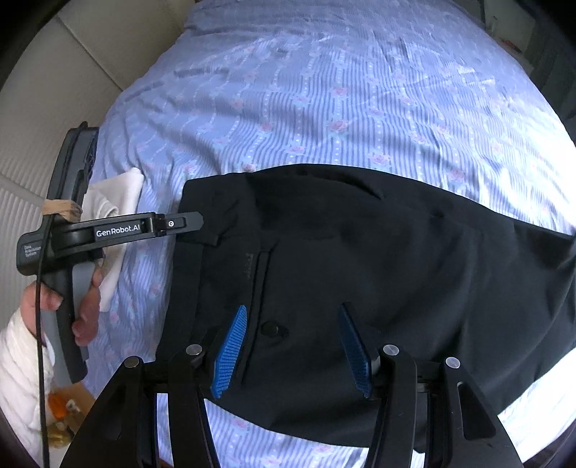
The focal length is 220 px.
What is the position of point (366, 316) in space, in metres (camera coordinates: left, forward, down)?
(-0.067, 0.180, 0.061)

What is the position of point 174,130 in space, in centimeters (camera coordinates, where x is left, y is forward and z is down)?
(20.2, 31.4, -20.4)

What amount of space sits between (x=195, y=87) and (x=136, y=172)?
0.211 metres

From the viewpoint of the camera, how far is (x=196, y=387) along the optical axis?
0.056 meters

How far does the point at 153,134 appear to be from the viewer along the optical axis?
32.9 centimetres

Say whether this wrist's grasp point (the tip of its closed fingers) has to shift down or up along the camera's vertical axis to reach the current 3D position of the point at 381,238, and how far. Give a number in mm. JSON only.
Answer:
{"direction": "up", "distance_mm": 44}

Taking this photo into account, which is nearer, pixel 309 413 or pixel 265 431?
pixel 309 413

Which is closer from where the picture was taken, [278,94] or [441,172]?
[441,172]

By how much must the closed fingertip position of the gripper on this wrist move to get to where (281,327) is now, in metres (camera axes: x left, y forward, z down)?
(0.009, 0.064, 0.036)

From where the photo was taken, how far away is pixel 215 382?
6.7cm

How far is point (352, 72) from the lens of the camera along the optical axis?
26.5 cm

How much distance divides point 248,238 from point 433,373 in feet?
0.631

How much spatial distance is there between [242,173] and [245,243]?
2.94 inches

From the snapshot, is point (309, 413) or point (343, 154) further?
point (343, 154)

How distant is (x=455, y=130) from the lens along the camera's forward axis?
210mm

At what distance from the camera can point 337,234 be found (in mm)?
200

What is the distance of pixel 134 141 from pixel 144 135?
1.28 inches

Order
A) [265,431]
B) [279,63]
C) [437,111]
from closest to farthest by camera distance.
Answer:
[265,431]
[437,111]
[279,63]

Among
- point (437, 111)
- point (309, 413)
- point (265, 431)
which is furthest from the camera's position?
point (437, 111)

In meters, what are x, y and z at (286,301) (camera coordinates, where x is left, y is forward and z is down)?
(0.003, 0.198, 0.049)

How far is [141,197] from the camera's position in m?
0.297

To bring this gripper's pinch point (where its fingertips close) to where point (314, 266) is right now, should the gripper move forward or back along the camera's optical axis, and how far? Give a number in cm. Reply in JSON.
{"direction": "forward", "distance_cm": 7.0}

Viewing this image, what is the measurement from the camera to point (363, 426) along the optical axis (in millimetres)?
147

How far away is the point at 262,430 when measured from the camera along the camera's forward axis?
188mm

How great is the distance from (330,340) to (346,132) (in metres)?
0.227

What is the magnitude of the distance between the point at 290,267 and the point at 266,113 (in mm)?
217

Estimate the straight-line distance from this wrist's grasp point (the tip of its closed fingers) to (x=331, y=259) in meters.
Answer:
0.081
